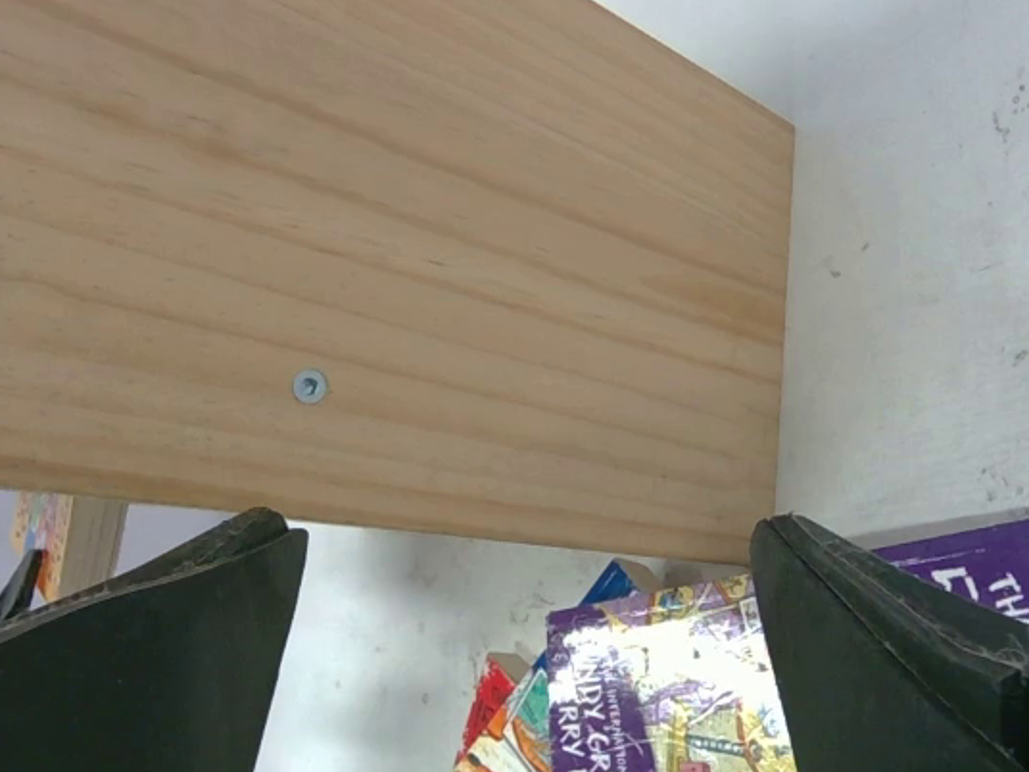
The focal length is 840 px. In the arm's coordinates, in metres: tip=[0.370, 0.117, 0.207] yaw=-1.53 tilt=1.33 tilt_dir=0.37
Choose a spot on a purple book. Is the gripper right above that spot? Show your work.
Purple book: pixel (989, 563)
Spot straight below the gripper: (994, 586)
Error right in the picture ~ -0.001 m
Error up in the picture ~ 0.006 m
Picture right, in the arm's axes = (cos(yaw), sin(yaw)) = (cos(-1.53), sin(-1.53)) = (0.041, -0.999)
Picture up, in the arm's axes = (-sin(yaw), cos(yaw)) = (0.999, 0.041)
Move = error right * picture right + error up * picture up = -0.001 * (0.041, -0.999) + 0.006 * (0.999, 0.041) = (0.006, 0.001) m
Goal = tip + move = (0.370, 0.117) + (0.006, 0.001) = (0.376, 0.118) m
Length of the move = sqrt(0.006**2 + 0.001**2) = 0.006 m
Lined up (within 0.02 m)? 0.006 < 0.02, so yes
